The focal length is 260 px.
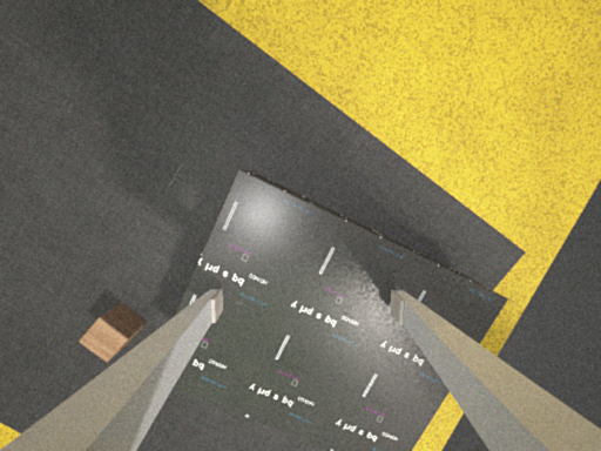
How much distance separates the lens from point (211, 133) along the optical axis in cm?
19.0

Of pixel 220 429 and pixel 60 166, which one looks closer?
pixel 60 166

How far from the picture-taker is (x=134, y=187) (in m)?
0.195

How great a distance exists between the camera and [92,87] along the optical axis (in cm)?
18.4

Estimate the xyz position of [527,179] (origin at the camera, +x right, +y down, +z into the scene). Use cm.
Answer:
(17.0, -3.5, 19.7)

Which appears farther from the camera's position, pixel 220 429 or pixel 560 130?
pixel 220 429

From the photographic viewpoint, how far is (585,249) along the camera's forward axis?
93.1 cm

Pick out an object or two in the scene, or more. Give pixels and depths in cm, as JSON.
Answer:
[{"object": "block", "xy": [112, 331], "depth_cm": 18.6}, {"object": "box", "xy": [321, 322], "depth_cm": 15.6}]

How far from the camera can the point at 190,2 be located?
0.177m

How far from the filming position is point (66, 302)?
0.686 ft

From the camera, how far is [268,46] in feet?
0.596

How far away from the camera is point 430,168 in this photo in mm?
196

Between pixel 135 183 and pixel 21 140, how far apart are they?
84 millimetres

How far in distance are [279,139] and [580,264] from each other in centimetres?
127.4

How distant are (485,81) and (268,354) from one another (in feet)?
0.772

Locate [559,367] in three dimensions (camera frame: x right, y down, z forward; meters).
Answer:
(0.982, 0.537, 1.002)

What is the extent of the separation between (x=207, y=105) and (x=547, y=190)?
10.21 inches

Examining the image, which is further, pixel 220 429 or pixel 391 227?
pixel 220 429
